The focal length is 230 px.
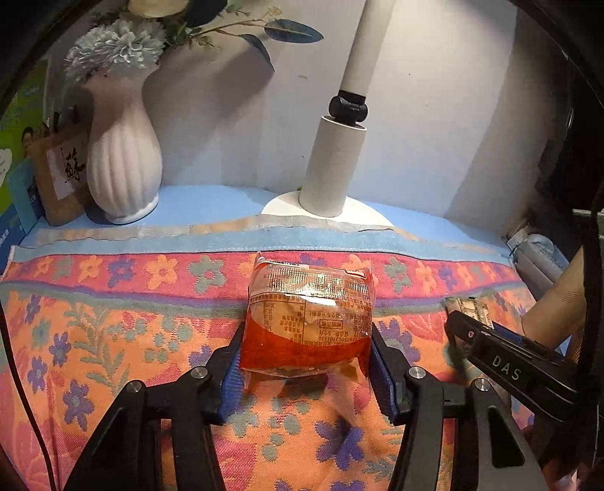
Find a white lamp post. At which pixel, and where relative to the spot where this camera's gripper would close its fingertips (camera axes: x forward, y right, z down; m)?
(328, 170), offset (0.078, 0.025, -0.127)

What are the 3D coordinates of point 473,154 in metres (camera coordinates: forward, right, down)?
(0.273, 0.282, -0.185)

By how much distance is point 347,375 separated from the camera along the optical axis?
5.22 inches

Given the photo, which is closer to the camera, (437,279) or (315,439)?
(315,439)

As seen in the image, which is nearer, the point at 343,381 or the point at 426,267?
the point at 343,381

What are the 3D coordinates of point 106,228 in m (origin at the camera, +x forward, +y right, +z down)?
(0.183, -0.213, -0.041)

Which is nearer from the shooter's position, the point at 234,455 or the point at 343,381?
the point at 234,455

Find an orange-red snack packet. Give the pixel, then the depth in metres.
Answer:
[308, 317], 0.092 metres

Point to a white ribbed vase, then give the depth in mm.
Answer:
[120,159], 149 mm

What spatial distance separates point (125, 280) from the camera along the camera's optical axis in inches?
5.45

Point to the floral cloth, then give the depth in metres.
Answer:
(113, 321), 0.116 metres

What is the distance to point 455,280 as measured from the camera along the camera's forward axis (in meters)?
0.209

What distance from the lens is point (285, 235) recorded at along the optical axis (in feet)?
0.594

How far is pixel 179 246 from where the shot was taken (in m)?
0.170

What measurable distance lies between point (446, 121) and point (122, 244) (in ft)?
1.377

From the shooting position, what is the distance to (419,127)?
0.248 metres

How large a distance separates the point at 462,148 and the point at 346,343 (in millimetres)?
364

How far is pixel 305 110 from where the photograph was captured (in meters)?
0.230

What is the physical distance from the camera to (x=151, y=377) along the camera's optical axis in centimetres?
10.3

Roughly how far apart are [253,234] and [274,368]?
121 mm

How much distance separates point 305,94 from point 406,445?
0.300 metres
